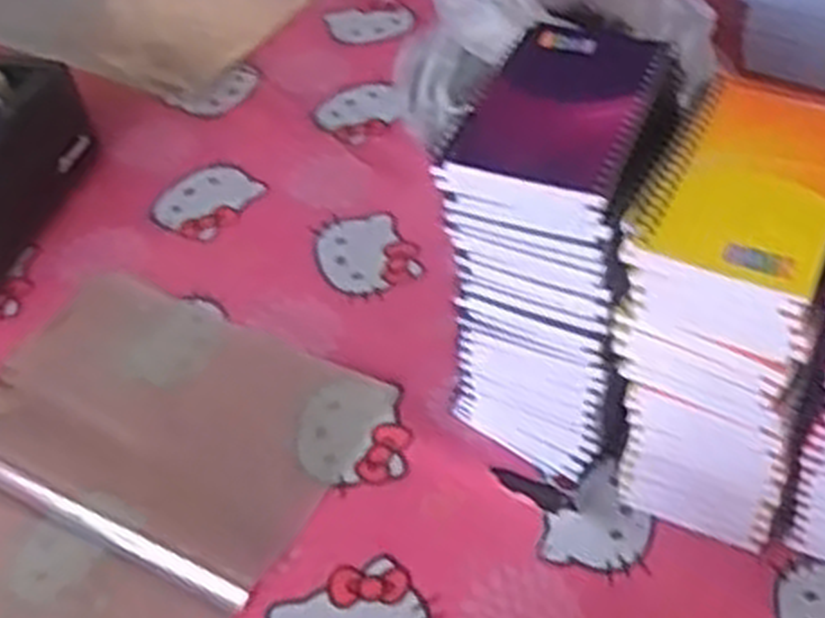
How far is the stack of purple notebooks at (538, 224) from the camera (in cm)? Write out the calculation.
Edge pixels: (593, 25), (509, 452)
True size ≈ 25.5 cm
Size in pixels = √((593 - 509)² + (452 - 25)²) = 435 px
Focal length ≈ 1110 px
Depth = focal length × true size / size in pixels = 1110 × 25.5 / 435 = 65.1 cm
